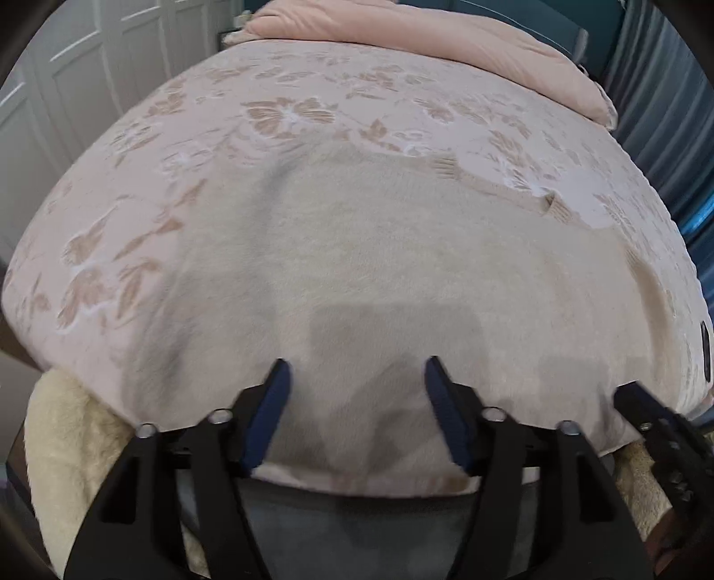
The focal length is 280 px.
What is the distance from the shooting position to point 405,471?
0.425 ft

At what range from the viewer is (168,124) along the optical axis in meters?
0.274

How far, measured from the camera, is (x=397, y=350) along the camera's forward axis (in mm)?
168

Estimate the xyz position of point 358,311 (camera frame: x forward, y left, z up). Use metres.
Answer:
(0.177, 0.000, -0.013)

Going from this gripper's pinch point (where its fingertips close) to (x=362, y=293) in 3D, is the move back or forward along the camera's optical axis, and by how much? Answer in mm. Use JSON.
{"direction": "forward", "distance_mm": 52}

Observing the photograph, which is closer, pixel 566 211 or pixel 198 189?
pixel 198 189

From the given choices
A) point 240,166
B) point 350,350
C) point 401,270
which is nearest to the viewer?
point 350,350

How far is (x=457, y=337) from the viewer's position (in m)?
0.176

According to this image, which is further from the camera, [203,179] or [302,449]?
[203,179]

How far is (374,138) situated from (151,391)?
32.7 cm

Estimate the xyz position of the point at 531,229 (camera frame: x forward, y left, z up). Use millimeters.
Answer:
(233, -174, 62)

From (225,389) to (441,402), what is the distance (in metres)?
0.121

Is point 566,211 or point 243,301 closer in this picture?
point 243,301

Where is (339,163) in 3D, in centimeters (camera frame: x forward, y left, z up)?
(25.0, 1.8, 12.5)

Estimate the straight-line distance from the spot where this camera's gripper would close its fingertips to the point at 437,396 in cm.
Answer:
4.4

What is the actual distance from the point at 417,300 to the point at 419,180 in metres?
0.135

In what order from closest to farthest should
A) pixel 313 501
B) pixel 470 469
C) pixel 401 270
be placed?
pixel 470 469 < pixel 313 501 < pixel 401 270

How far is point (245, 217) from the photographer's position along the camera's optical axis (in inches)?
7.93

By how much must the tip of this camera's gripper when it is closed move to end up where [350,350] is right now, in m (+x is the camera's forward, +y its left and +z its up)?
(0.034, 0.004, -0.001)

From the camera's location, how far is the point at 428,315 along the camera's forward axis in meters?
0.181

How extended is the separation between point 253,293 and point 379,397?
0.104 metres

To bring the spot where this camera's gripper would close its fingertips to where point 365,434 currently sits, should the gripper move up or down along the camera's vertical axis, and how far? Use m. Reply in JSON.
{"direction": "down", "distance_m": 0.047}

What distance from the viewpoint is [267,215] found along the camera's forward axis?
8.11 inches

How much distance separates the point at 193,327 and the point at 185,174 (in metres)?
0.170

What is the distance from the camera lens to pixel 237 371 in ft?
0.488

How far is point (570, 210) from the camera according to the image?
0.266m

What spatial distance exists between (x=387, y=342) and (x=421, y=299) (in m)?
0.041
